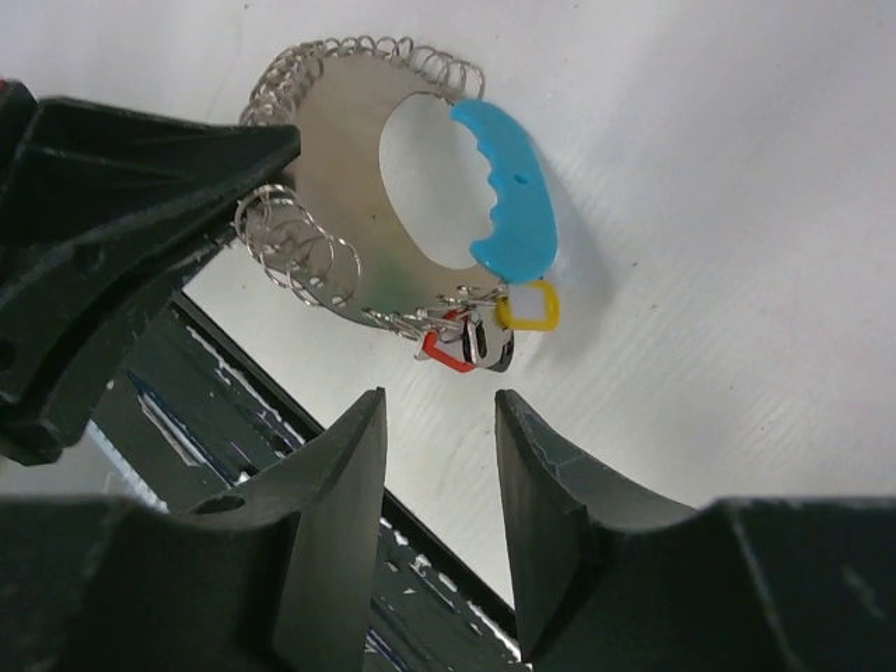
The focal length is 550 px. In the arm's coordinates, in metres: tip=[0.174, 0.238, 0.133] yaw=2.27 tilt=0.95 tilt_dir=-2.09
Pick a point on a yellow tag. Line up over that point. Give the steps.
Yellow tag: pixel (529, 307)
Going straight down, the gripper lands at: (552, 368)
Offset right in the picture ~ 0.005 m, after correcting for the viewing angle (in raw pixels, the point is left of the landing spot)
Offset up in the picture ~ 0.027 m
Picture right, in the arm's axes = (cos(yaw), sin(yaw)) = (cos(2.27), sin(2.27)) = (-0.644, 0.765)
Picture up, in the arm's axes = (-sin(yaw), cos(yaw)) = (-0.765, -0.644)
Move = offset right * picture right + offset up * picture up = 0.005 * (-0.644, 0.765) + 0.027 * (-0.765, -0.644) = (-0.024, -0.014) m
New position = tip + move = (0.174, 0.238) + (-0.024, -0.014) = (0.150, 0.224) m
Distance to move = sqrt((-0.024)**2 + (-0.014)**2) = 0.028 m
Lined up before the move (within 0.02 m)? 0.028 >= 0.02, so no
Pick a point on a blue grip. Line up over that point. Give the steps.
Blue grip: pixel (518, 252)
Going straight down, the gripper lands at: (552, 368)
Offset right in the picture ~ 0.002 m
Offset up in the picture ~ 0.048 m
Picture right, in the arm's axes = (cos(yaw), sin(yaw)) = (cos(2.27), sin(2.27)) = (-0.644, 0.765)
Picture up, in the arm's axes = (-sin(yaw), cos(yaw)) = (-0.765, -0.644)
Move = offset right * picture right + offset up * picture up = 0.002 * (-0.644, 0.765) + 0.048 * (-0.765, -0.644) = (-0.038, -0.029) m
New position = tip + move = (0.174, 0.238) + (-0.038, -0.029) = (0.136, 0.209) m
Distance to move = sqrt((-0.038)**2 + (-0.029)**2) = 0.048 m
Lined up before the move (within 0.02 m)? 0.048 >= 0.02, so no
